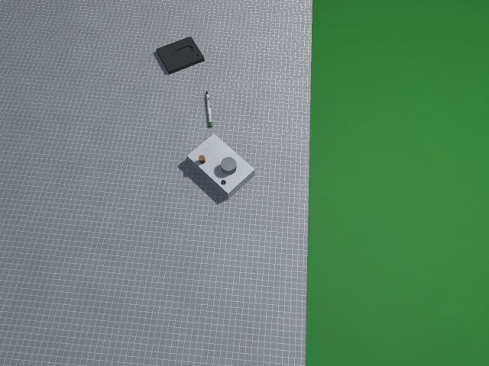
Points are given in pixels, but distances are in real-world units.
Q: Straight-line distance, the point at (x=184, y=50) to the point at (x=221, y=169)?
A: 349 mm.
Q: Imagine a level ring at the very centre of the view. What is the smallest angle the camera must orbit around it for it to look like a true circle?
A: 25 degrees.
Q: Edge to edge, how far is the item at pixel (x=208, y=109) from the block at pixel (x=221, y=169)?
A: 33 mm.
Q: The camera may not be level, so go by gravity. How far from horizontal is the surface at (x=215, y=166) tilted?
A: 0 degrees.
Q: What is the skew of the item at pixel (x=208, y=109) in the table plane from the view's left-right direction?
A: 83 degrees.
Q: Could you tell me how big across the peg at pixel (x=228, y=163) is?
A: 30 mm.
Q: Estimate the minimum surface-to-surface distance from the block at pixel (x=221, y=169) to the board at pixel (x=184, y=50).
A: 209 mm.
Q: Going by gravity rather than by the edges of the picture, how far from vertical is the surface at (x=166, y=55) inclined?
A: 90 degrees.
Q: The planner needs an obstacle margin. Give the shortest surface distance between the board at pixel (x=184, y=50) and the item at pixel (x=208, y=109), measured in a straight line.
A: 84 mm.
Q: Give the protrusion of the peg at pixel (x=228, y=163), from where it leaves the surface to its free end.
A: 18 mm.
